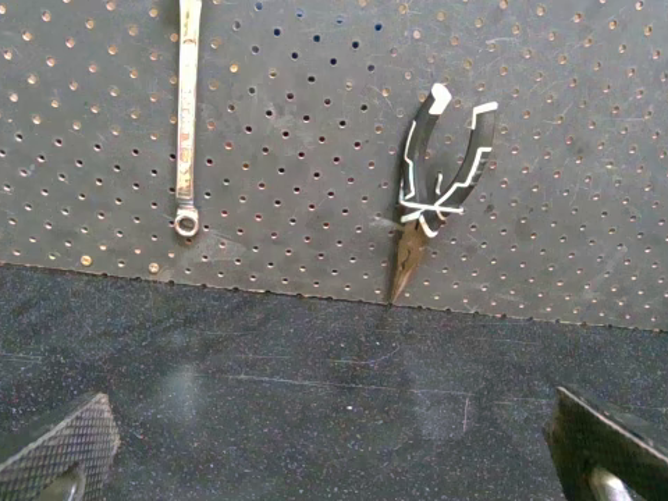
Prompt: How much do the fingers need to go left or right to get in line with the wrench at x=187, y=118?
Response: Left 4.2 inches

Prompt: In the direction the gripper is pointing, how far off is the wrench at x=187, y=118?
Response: 9.4 inches

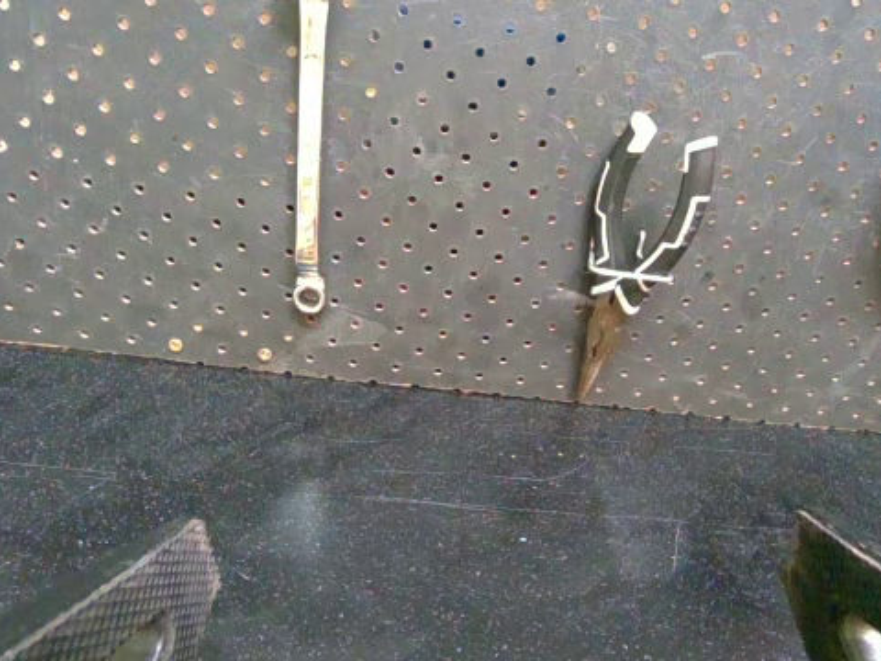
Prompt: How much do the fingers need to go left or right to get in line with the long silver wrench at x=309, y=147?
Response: Left 4.2 inches

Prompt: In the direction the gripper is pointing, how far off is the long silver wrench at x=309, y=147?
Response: 9.4 inches

